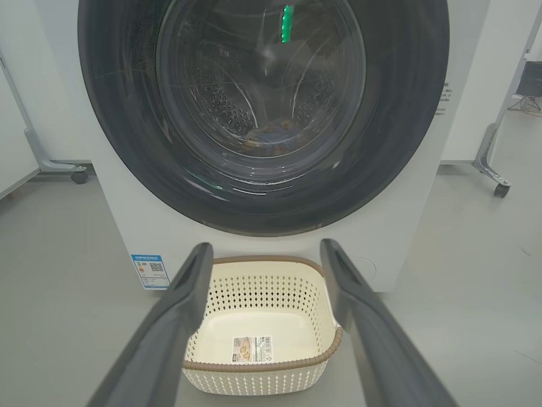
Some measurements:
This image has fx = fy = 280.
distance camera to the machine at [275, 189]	0.437 meters
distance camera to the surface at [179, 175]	0.410 meters
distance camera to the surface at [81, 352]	0.464 meters
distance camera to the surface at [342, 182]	0.425 meters
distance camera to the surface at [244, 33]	0.382 meters
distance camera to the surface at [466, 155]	1.145 meters
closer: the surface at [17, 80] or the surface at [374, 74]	The surface at [374, 74]
